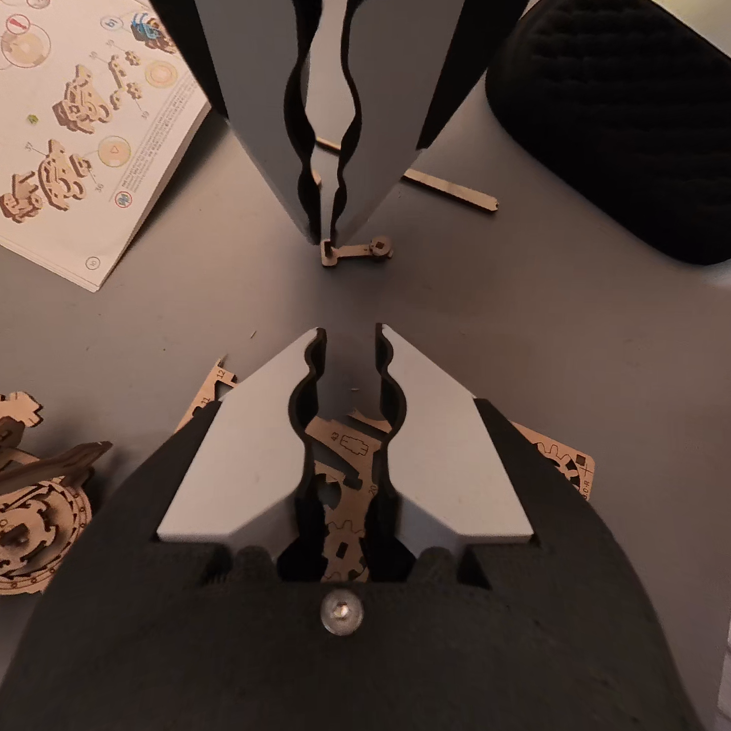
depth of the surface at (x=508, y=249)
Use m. Around 0.199 metres.
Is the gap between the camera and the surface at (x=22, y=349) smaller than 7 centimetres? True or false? false
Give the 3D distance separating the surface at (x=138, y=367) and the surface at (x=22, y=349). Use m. About 0.050 metres, straight-line.
